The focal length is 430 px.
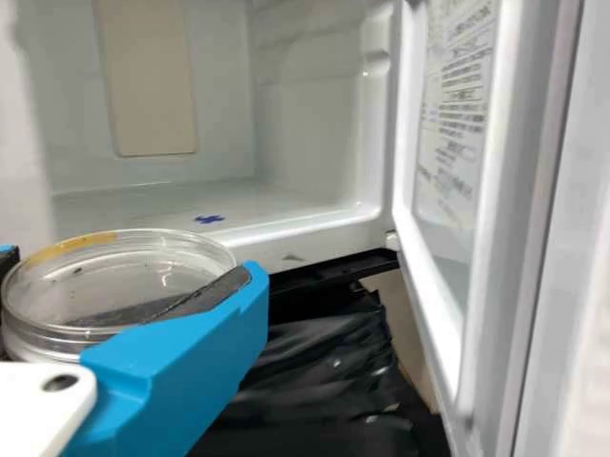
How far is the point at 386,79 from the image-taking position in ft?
1.267

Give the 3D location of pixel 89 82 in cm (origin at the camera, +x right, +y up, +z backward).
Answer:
(-23.9, 16.1, -47.8)

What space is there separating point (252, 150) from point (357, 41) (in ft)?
0.751

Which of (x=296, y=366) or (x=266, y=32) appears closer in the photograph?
(x=296, y=366)

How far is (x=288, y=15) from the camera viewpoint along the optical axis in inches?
19.60

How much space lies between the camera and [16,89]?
231mm

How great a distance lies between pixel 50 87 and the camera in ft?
1.512

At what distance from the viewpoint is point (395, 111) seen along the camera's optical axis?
1.244 ft

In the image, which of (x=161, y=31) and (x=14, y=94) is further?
(x=161, y=31)

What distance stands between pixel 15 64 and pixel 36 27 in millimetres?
274

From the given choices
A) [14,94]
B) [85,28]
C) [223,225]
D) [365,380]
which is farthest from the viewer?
[85,28]

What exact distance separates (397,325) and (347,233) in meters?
0.121

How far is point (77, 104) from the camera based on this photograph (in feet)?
1.567

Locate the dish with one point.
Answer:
(124, 276)

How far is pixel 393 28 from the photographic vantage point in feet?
1.213

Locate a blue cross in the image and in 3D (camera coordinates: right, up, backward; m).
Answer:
[209,218], at (-0.087, 0.009, -0.391)

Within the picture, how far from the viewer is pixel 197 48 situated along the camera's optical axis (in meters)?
0.531

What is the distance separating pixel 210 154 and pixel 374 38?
0.876 feet

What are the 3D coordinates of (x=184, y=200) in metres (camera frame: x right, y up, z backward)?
(-0.129, 0.030, -0.461)
